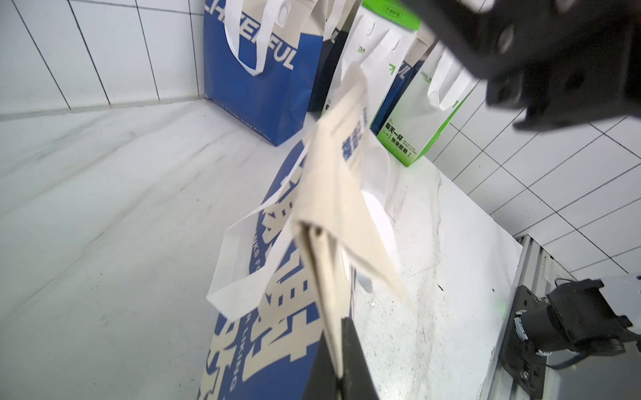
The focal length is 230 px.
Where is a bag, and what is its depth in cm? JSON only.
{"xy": [435, 95], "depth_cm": 48.7}
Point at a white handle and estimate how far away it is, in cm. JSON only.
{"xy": [272, 13], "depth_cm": 34.3}
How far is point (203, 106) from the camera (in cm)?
46.2
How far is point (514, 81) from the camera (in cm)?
9.3
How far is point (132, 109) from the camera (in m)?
0.393
